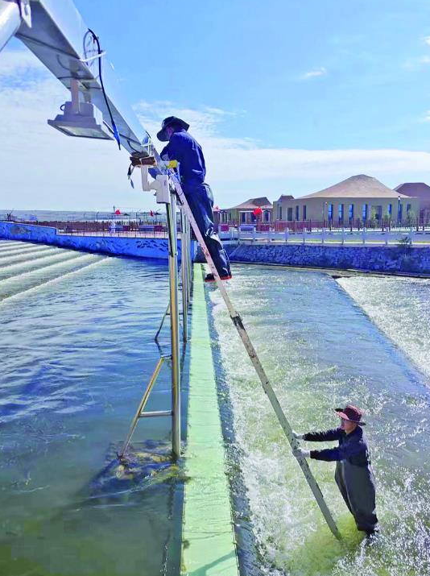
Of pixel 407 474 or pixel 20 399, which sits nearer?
pixel 407 474

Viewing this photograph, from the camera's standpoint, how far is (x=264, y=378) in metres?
3.44

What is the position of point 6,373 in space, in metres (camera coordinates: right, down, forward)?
(-2.92, 1.20, 6.97)

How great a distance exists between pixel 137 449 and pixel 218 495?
3.61ft

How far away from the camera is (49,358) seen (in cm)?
768

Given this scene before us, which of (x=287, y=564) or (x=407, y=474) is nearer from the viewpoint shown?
(x=287, y=564)

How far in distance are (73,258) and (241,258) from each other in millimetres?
9425

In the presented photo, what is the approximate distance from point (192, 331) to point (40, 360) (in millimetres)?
3057

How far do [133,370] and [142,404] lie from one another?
2914 mm

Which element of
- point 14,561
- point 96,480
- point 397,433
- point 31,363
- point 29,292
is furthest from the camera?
point 29,292

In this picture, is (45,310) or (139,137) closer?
(139,137)

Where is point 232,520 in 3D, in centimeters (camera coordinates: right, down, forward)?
(13, 171, 362)

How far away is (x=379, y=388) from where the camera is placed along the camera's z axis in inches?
282

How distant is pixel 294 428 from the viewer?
5.74m

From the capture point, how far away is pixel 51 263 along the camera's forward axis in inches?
916

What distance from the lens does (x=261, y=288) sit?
17344 mm

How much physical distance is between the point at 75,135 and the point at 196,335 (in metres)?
5.48

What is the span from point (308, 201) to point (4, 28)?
4078 centimetres

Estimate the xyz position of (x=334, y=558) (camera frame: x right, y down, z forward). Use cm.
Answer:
(84, 191, 346)

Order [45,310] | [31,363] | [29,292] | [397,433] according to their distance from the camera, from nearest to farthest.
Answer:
[397,433] < [31,363] < [45,310] < [29,292]

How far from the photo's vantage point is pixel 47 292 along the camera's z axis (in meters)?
14.8

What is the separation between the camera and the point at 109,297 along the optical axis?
1381 centimetres

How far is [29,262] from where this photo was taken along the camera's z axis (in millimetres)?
22871
